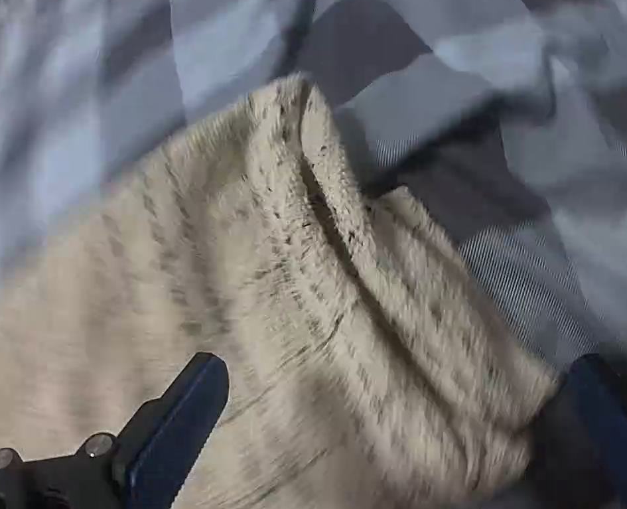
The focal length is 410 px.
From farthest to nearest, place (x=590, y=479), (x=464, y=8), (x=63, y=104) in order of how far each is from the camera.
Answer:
(x=63, y=104), (x=464, y=8), (x=590, y=479)

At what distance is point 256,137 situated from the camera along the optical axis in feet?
0.63

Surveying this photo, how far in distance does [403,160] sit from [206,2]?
0.22 metres

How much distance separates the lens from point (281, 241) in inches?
6.97

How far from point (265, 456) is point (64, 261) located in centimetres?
16.9

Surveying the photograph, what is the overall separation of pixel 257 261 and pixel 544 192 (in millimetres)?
134

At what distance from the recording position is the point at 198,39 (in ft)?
0.86

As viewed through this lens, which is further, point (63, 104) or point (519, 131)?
point (63, 104)

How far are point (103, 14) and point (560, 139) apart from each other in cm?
43.0

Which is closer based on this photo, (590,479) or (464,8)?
(590,479)

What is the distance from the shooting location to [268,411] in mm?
165

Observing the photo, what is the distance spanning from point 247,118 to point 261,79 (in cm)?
5.3

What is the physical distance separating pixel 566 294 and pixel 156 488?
0.566 ft

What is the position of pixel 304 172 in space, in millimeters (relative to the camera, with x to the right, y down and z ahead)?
(-5, -36, 181)

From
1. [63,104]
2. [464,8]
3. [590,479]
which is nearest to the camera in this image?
[590,479]

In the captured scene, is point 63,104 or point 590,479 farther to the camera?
point 63,104

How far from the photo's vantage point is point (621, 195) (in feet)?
0.50

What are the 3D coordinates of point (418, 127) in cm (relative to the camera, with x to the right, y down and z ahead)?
(4.9, -6.1, 18.3)

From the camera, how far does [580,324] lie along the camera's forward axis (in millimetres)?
152

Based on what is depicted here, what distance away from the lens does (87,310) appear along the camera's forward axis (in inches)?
8.24

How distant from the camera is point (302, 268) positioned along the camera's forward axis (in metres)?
0.17

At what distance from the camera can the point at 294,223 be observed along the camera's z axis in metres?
0.17

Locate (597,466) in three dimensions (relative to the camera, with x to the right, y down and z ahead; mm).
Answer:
(124, 101, 134)
